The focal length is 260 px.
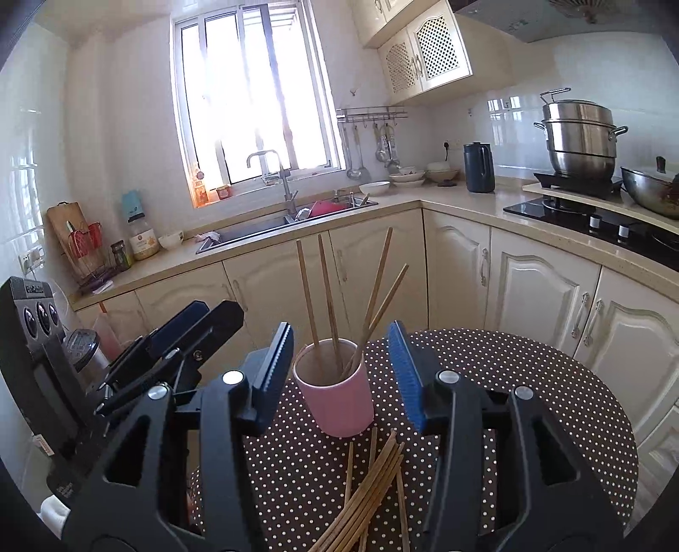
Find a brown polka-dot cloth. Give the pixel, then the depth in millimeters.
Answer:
(509, 382), 292 millimeters

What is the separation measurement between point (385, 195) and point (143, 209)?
1411 mm

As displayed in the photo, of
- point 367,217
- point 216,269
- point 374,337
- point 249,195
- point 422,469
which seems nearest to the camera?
point 422,469

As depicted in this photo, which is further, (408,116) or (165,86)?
(408,116)

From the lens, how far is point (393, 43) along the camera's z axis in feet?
3.828

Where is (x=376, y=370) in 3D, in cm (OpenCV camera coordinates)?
(5.8, 17.5, 38.9)

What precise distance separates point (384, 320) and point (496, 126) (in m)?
1.241

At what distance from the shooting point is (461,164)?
152.0 centimetres

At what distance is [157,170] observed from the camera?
118.7 cm

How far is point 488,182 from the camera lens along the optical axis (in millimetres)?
1023

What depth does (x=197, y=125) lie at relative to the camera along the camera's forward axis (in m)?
1.288

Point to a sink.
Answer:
(271, 224)

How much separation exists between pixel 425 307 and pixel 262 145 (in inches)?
53.23

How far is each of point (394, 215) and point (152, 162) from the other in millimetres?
1385

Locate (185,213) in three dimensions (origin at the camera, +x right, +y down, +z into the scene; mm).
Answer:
(-902, -279, 1326)

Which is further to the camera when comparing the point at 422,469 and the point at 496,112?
the point at 496,112

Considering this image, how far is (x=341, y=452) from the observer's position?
0.861 ft

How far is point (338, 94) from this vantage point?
140.0cm

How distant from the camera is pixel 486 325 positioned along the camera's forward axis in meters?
0.891

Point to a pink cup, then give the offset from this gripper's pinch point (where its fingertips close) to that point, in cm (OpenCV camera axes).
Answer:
(335, 397), offset (-0.5, 10.7, 12.0)
